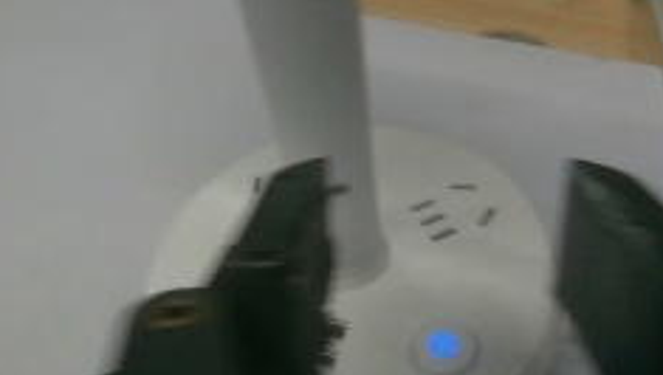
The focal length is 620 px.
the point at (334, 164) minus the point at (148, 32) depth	-19.0 cm
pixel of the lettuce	no lettuce in view
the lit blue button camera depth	15.2 cm
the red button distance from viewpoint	red button not visible
